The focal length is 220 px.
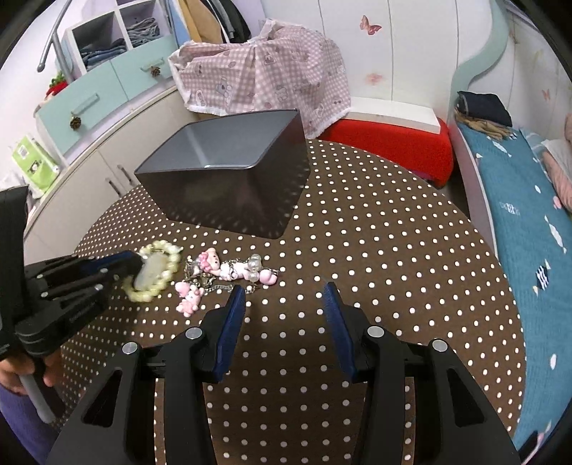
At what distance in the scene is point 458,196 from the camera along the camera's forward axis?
3.236ft

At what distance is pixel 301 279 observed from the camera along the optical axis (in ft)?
0.491

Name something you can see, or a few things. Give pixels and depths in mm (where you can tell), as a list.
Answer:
- red stool [389, 146]: 996 mm
- bracelet [157, 282]
- blue cover [529, 222]

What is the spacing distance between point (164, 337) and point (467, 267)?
0.778 feet

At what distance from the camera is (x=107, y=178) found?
61.9cm

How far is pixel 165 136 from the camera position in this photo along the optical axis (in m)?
0.798

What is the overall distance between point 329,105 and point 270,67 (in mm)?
468

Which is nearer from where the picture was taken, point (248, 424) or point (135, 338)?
point (248, 424)

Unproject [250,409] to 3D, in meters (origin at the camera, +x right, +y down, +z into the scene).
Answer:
(-0.019, 0.101, 0.102)

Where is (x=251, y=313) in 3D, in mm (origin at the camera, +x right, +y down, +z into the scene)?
(-20, 50, 142)

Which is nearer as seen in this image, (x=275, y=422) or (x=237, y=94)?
(x=275, y=422)

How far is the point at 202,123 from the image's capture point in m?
0.210

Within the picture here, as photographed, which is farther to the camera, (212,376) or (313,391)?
(313,391)

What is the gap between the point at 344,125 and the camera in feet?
3.351

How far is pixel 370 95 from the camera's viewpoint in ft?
3.608

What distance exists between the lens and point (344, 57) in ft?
3.130

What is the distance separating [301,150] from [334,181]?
0.044m

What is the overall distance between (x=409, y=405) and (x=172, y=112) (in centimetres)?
111.3
